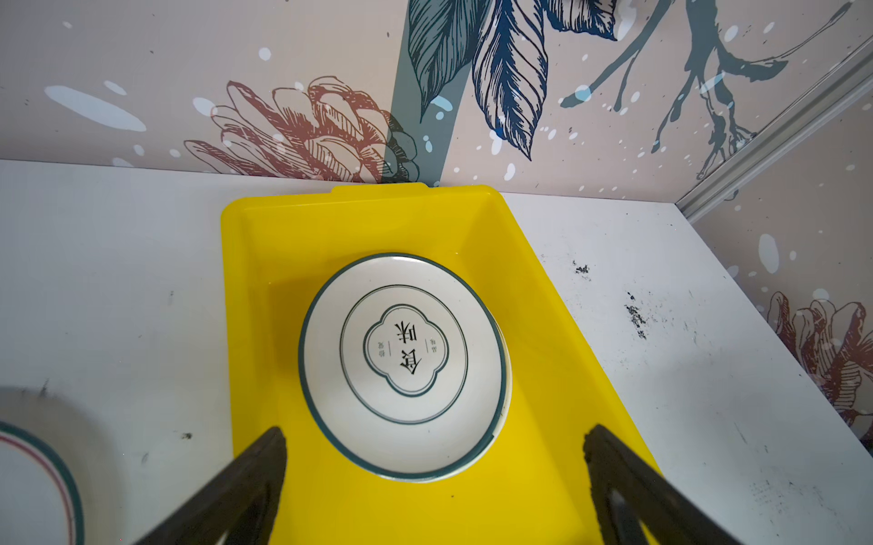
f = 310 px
1. How far should you strafe to line up with the plate @ (403, 364) (centimeters)? Just the number. Positive means right.
-2.3
